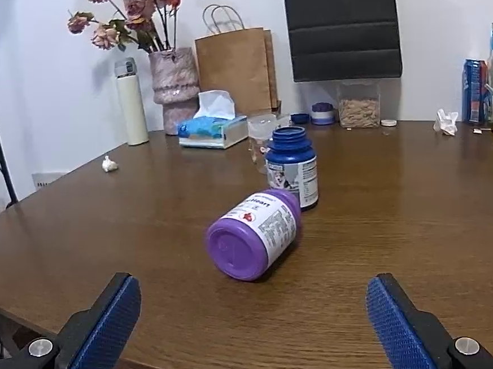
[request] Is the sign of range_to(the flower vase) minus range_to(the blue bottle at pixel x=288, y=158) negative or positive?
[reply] positive
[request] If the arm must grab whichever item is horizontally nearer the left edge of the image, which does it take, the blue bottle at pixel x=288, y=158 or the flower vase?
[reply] the flower vase
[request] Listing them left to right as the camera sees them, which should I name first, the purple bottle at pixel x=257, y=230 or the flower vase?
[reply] the flower vase
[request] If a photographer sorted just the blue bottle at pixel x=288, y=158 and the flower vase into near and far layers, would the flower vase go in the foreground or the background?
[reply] the background
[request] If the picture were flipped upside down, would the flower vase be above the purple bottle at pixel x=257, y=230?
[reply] no
